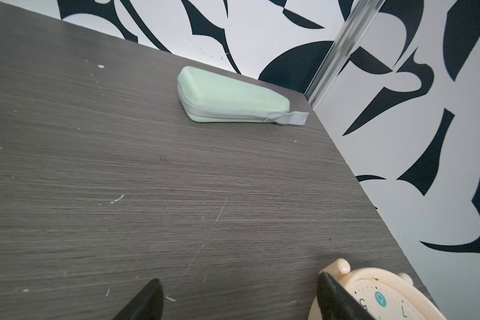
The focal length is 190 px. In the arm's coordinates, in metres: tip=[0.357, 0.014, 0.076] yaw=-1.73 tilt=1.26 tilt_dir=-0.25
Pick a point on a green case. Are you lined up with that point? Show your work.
Green case: pixel (232, 98)
Spot straight below the gripper: (218, 309)
Error right in the image ≈ -0.011 m, ignoring height (the point only appears right of the landing spot because of the viewpoint)
Error up in the image ≈ 0.209 m
Image right, in the arm's axes = (cos(yaw), sin(yaw)) = (cos(-1.73), sin(-1.73)) = (-0.159, -0.987)
Image up, in the arm's axes = (-sin(yaw), cos(yaw)) = (0.987, -0.159)
Move = error right * image right + error up * image up = -0.011 * (-0.159, -0.987) + 0.209 * (0.987, -0.159) = (0.208, -0.022) m
New position = tip + move = (0.357, 0.014) + (0.208, -0.022) = (0.565, -0.008) m
Distance to move = sqrt(0.208^2 + (-0.022)^2) = 0.209 m
Lined up (within 0.02 m)? 0.209 >= 0.02, so no
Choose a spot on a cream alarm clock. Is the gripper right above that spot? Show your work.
Cream alarm clock: pixel (397, 308)
Spot straight below the gripper: (218, 309)
Error right in the image ≈ 0.144 m
Error up in the image ≈ 0.004 m
Image right, in the arm's axes = (cos(yaw), sin(yaw)) = (cos(-1.73), sin(-1.73)) = (-0.159, -0.987)
Image up, in the arm's axes = (-sin(yaw), cos(yaw)) = (0.987, -0.159)
Move = error right * image right + error up * image up = 0.144 * (-0.159, -0.987) + 0.004 * (0.987, -0.159) = (-0.019, -0.143) m
New position = tip + move = (0.357, 0.014) + (-0.019, -0.143) = (0.338, -0.129) m
Distance to move = sqrt((-0.019)^2 + (-0.143)^2) = 0.144 m
Lined up (within 0.02 m)? 0.144 >= 0.02, so no
